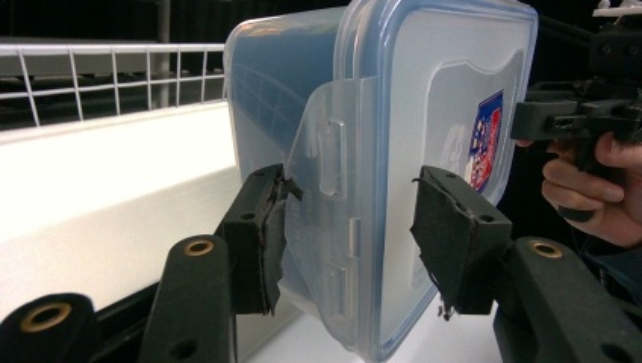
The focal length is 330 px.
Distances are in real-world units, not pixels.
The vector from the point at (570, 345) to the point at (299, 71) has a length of 3.4 inches.
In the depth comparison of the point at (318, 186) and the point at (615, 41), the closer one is the point at (318, 186).
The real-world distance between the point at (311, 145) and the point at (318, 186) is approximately 0.5 inches.
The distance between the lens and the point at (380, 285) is 4.0 inches.
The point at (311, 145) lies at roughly 3.8 inches from the camera.
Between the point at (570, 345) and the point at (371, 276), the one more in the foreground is the point at (570, 345).
